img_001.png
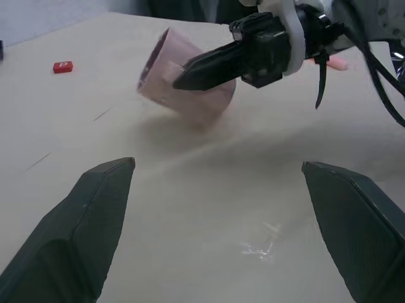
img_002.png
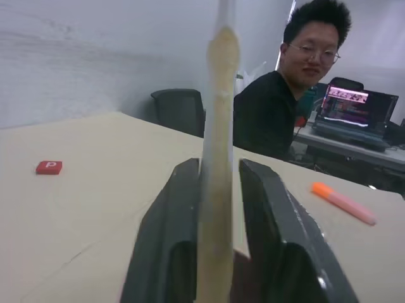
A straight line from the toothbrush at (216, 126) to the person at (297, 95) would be 864 millimetres long.
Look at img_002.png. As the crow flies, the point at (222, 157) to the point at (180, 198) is 34 millimetres.
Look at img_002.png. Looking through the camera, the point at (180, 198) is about 68 millimetres away.
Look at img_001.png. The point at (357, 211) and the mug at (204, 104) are 218 millimetres apart.
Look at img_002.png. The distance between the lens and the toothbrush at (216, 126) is 102 millimetres.
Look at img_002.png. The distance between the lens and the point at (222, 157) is 97 millimetres.
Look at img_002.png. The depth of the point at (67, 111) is 691 millimetres.
